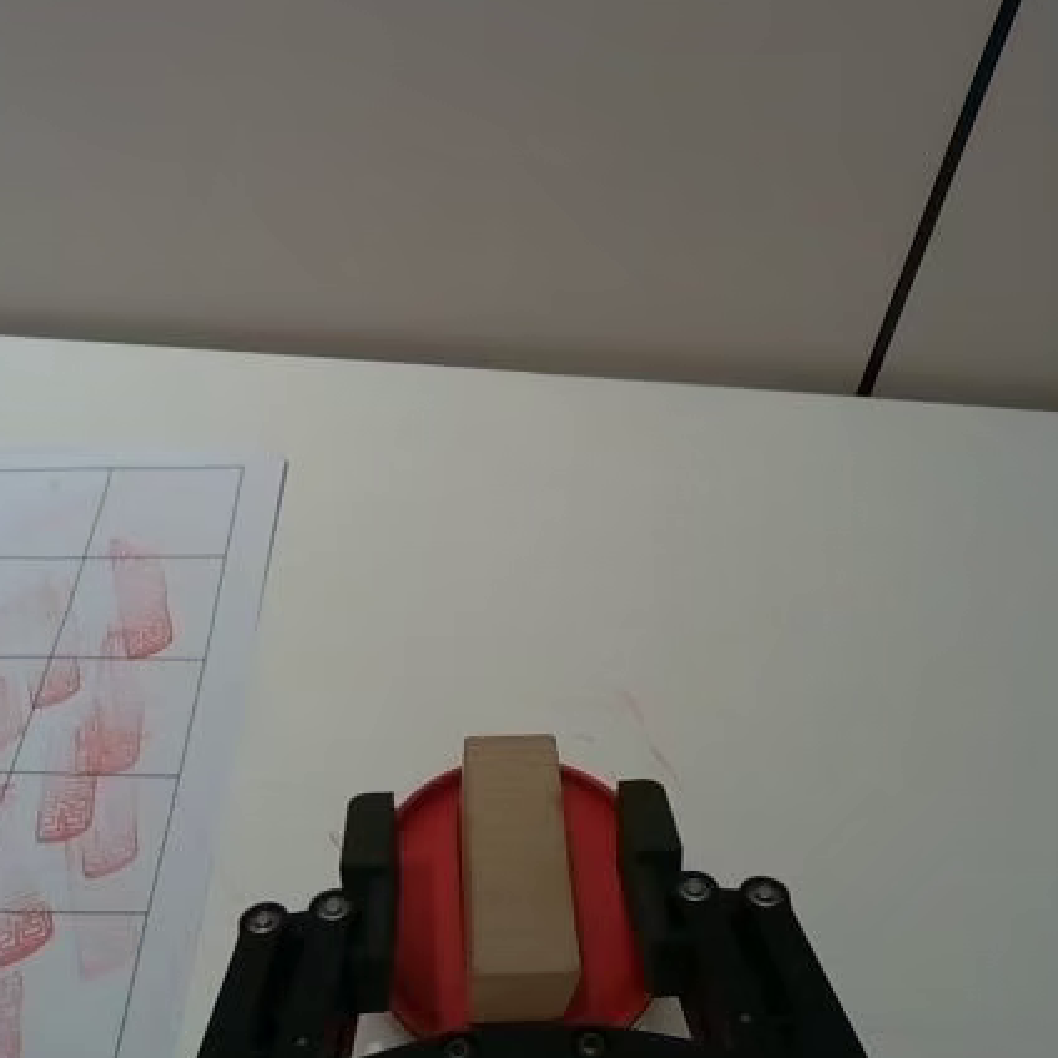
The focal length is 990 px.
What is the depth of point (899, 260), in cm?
27.3
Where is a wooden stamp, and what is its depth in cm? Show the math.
Position in the image: (520, 902)
Edges: (466, 880), (571, 875)
Size in pixels = sqrt((571 - 466)**2 + (880 - 875)**2) = 105 px
Physical size ~ 1.7 cm
Distance from the camera = focal length * physical size / size in pixels = 990 * 1.7 / 105 = 16.0 cm
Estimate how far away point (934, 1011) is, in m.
0.200
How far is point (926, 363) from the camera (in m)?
0.298
